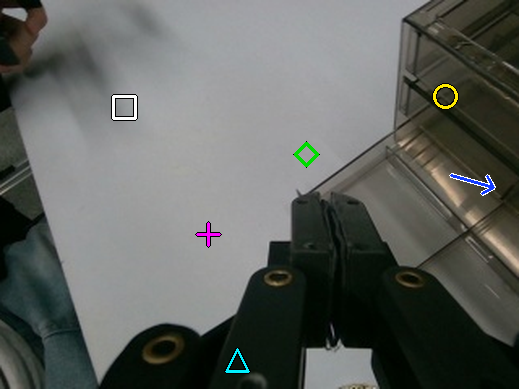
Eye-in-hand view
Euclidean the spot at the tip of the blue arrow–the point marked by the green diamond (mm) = 127
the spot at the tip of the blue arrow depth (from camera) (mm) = 171
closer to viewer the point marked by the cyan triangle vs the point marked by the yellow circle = point marked by the cyan triangle
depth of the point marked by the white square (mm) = 346
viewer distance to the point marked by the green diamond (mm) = 263
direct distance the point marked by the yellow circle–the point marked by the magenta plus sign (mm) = 178
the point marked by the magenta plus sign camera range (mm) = 262
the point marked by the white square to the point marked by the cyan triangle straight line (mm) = 339
